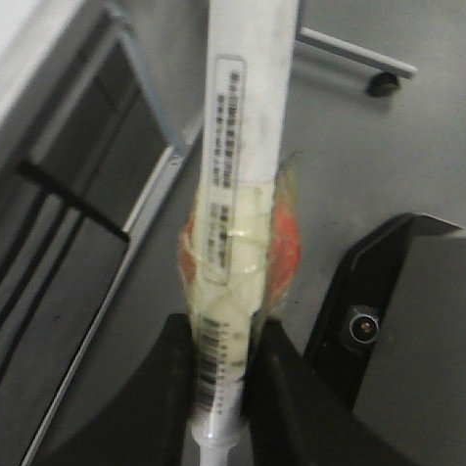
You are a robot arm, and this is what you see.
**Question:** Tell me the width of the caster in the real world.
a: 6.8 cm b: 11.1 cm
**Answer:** a

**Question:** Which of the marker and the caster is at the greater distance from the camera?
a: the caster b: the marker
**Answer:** a

